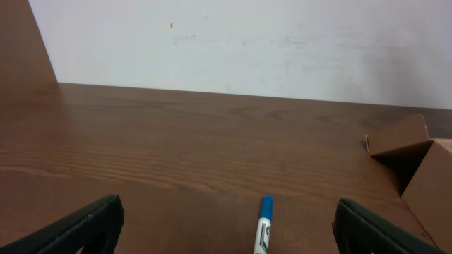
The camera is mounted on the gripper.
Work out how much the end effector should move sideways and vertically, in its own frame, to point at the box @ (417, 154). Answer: right by 27.3 cm and down by 10.7 cm
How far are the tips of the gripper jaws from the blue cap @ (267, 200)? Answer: 22.7 cm
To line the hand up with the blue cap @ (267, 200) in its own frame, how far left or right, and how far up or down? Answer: right by 5.3 cm and down by 14.9 cm
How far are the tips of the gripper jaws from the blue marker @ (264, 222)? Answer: 19.5 cm
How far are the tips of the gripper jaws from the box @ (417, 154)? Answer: 35.9 cm
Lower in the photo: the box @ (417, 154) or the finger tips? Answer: the finger tips
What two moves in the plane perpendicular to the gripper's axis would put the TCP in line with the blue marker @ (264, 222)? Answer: right by 4.4 cm and down by 14.6 cm
